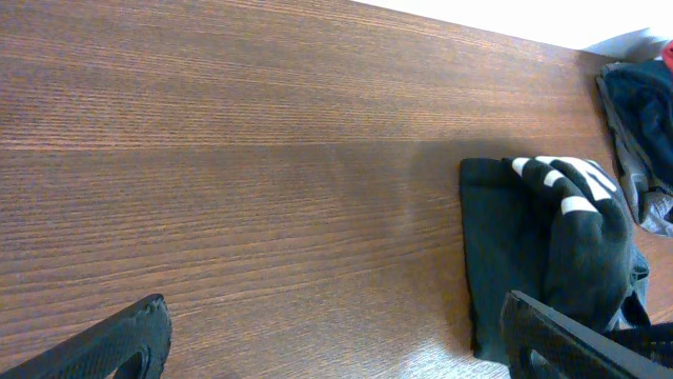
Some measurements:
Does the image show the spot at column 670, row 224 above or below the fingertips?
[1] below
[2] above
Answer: [2] above
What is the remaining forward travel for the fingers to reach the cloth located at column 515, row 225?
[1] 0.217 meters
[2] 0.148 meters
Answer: [1] 0.217 meters
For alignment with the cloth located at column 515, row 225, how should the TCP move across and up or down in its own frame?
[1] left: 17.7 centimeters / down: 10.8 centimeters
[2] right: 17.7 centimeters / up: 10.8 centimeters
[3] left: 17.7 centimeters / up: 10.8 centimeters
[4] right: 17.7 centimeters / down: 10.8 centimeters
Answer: [4] right: 17.7 centimeters / down: 10.8 centimeters
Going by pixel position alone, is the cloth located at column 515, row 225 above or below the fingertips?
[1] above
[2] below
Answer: [1] above
